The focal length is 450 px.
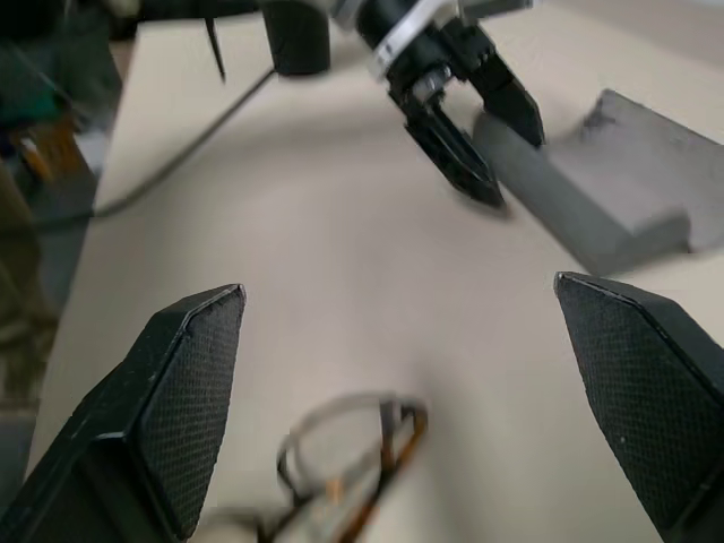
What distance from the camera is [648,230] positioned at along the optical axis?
0.23 meters

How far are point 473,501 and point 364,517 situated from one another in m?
0.04

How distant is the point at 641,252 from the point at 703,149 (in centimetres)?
11.6

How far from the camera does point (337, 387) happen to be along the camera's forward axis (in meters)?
0.20

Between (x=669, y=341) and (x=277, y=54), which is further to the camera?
(x=277, y=54)

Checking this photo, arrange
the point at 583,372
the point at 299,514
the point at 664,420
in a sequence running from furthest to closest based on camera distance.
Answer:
1. the point at 299,514
2. the point at 583,372
3. the point at 664,420

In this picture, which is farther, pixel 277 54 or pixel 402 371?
pixel 277 54

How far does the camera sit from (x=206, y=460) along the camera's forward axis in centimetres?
7.5

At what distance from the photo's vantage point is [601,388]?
3.29 inches

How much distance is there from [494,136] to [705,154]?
0.14 m

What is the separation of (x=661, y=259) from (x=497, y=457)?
0.544 feet

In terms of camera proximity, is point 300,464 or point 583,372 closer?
point 583,372

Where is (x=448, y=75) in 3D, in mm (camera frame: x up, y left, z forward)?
(115, -55, 260)

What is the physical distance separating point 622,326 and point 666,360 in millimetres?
12

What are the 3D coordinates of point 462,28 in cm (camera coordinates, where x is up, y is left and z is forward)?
(14.6, -6.4, 26.4)

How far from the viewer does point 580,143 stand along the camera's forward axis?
1.100ft

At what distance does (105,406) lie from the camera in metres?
0.06

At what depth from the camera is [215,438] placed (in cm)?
7.9

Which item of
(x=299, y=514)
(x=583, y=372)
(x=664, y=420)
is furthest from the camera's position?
(x=299, y=514)

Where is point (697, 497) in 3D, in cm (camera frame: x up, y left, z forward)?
(-3.1, -4.7, 6.1)

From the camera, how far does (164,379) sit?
6.3cm

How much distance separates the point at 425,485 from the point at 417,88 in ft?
0.69

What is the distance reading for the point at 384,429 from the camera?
0.596 feet
